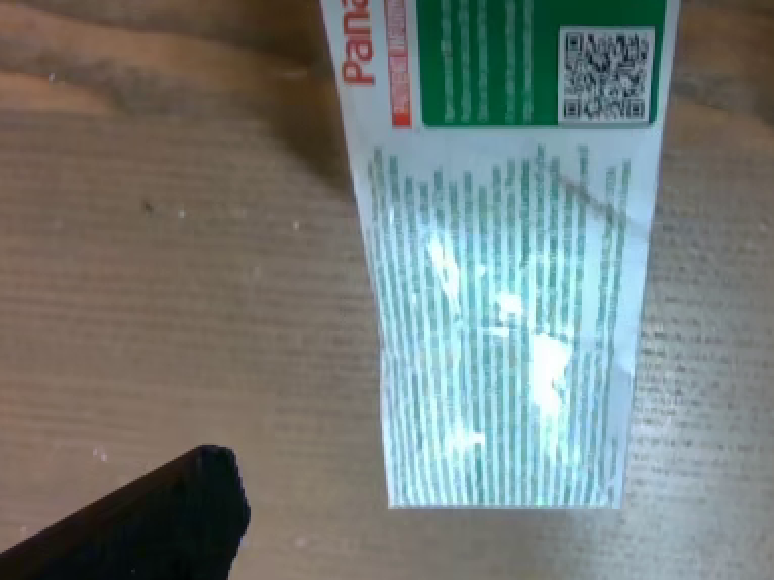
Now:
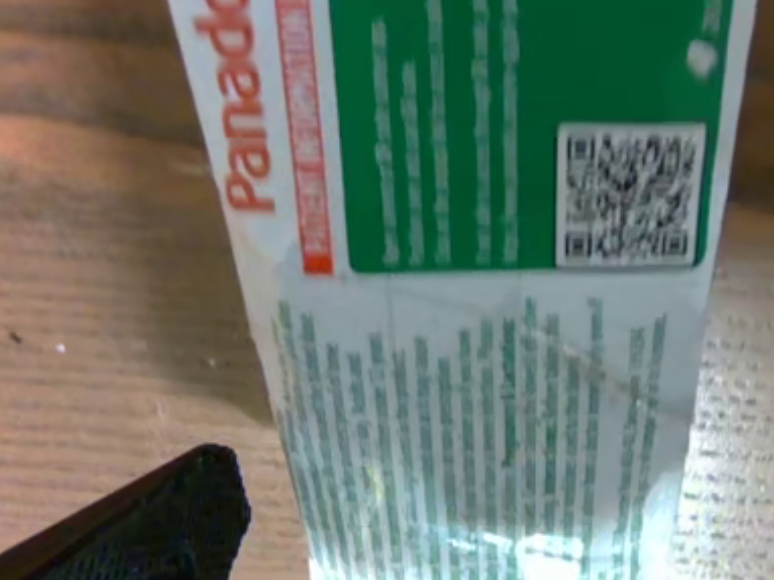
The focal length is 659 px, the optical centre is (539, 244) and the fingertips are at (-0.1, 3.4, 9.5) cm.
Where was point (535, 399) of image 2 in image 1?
[543, 217]
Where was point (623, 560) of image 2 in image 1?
[602, 345]
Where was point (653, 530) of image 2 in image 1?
[624, 324]
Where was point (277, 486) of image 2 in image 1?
[341, 325]
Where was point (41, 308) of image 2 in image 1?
[168, 183]
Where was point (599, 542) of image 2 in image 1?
[586, 328]
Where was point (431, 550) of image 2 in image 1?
[470, 330]
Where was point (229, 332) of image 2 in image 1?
[308, 201]
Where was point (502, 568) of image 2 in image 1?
[518, 345]
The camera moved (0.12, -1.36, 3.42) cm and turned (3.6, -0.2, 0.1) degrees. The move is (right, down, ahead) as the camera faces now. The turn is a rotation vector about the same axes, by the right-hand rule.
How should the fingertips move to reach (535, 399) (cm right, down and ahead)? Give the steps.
Match in image 1: (543, 217)
Lens distortion: small
Without the rotation = (543, 217) rotated by (-3.6, 0.2, -0.1) degrees = (545, 258)
Disparity in y = 258 - 399 = -141 px
Pixels from centre = 258 - 244 = 14 px
Depth = (focal length * move down - pixels from centre * move ahead) / disparity = (659 * (-1.36) - 14 * 3.42) / (-141) = (-896.24 - 47.88) / (-141) = -944.12 / (-141) = 6.7 cm
Right of the camera = (x - centre x) * depth / focal length = (535 - 539) * 6.7 / 659 = 0.0 cm
Down from the camera = (y - centre y) * depth / focal length = (399 - 244) * 6.7 / 659 = 1.6 cm
From the fingertips = (right, down, depth) - fingertips = (0.0, 1.6, 6.7) - (-0.1, 3.4, 9.5) = (0.1, -1.8, -2.8) cm
Between the fingers? no
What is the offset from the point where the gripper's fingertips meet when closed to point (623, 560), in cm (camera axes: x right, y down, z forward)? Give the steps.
Match in image 1: (602, 345)
Lens distortion: small
Without the rotation = (602, 345) rotated by (-3.6, 0.2, -0.1) degrees = (605, 388)
Disparity in y = 388 - 560 = -172 px
Pixels from centre = 388 - 244 = 144 px
Depth = (focal length * move down - pixels from centre * move ahead) / disparity = (659 * (-1.36) - 144 * 3.42) / (-172) = (-896.24 - 492.48) / (-172) = -1388.72 / (-172) = 8.1 cm
Right of the camera = (x - centre x) * depth / focal length = (623 - 539) * 8.1 / 659 = 1.0 cm
Down from the camera = (y - centre y) * depth / focal length = (560 - 244) * 8.1 / 659 = 3.9 cm
From the fingertips = (right, down, depth) - fingertips = (1.0, 3.9, 8.1) - (-0.1, 3.4, 9.5) = (1.1, 0.5, -1.4) cm
Between the fingers? yes
